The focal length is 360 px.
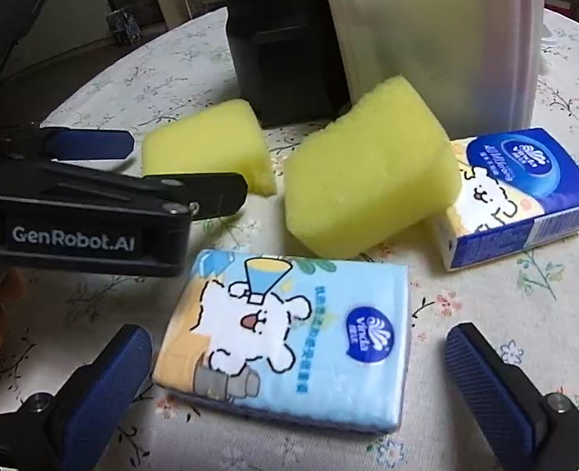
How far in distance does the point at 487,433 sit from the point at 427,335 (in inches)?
1.80

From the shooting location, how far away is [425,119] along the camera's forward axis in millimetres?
113

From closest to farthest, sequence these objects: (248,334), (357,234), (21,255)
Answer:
1. (21,255)
2. (248,334)
3. (357,234)

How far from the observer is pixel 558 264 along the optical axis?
11.8cm

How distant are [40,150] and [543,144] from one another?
23.7 cm

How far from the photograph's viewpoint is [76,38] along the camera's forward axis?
2327mm

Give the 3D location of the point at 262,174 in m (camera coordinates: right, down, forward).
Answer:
(-0.013, -0.028, 0.165)

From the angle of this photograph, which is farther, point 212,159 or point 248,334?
point 212,159

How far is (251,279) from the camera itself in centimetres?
11.3

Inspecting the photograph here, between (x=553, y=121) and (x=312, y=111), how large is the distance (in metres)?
0.16

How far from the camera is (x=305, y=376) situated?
0.295 ft

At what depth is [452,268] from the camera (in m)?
0.12

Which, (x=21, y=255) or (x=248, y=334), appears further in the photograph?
(x=248, y=334)

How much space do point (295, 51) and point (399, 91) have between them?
0.261 ft

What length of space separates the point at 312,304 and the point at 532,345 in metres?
0.08

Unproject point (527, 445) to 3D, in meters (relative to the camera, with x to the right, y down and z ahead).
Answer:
(0.052, 0.047, 0.056)

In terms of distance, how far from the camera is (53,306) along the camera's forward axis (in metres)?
0.16

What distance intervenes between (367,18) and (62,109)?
354 mm

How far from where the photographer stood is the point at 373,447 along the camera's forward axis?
0.315ft

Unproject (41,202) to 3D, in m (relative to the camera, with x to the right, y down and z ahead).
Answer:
(-0.064, -0.008, 0.076)

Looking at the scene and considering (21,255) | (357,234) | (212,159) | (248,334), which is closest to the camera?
(21,255)

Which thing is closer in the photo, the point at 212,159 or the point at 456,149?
the point at 456,149

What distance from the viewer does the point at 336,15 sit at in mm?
143
